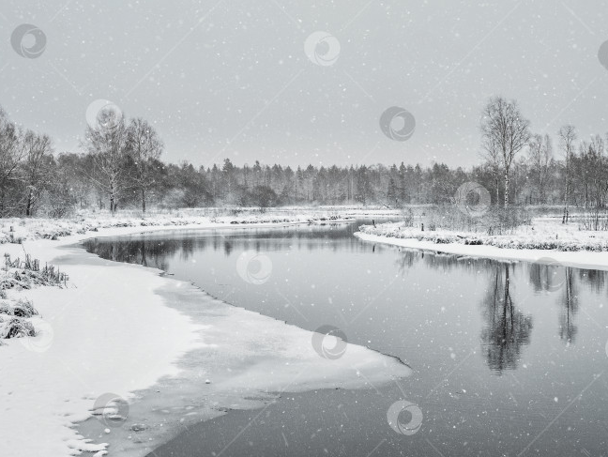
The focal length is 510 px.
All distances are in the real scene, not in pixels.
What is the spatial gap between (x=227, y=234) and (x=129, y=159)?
80.2 ft

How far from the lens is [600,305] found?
43.2ft

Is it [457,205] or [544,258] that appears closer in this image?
[544,258]

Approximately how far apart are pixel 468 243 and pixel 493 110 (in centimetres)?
2173

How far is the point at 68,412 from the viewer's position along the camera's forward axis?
253 inches

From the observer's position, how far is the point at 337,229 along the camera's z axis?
50.0 metres

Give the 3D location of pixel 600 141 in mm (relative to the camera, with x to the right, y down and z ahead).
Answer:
(42492, -12497, 71497)

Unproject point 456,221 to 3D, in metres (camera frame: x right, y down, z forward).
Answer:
(11.53, -0.51, 38.08)

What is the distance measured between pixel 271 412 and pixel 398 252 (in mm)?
21949

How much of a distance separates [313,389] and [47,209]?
50417 millimetres

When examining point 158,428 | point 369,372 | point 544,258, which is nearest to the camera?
point 158,428

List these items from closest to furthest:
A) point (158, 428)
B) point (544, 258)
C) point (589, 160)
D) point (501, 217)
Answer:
1. point (158, 428)
2. point (544, 258)
3. point (501, 217)
4. point (589, 160)

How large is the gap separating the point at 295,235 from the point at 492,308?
98.9 feet

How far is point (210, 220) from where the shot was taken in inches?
2430

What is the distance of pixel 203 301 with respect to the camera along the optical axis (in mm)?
14047

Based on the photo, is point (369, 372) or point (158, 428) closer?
point (158, 428)

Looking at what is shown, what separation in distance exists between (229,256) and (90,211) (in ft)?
129

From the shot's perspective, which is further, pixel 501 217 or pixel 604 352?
pixel 501 217

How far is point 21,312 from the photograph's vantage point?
10683 mm

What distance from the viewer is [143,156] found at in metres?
65.4

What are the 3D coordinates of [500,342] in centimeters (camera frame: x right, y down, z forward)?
(377, 219, 975)

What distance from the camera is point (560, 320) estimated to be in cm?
1158

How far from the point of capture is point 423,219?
151ft
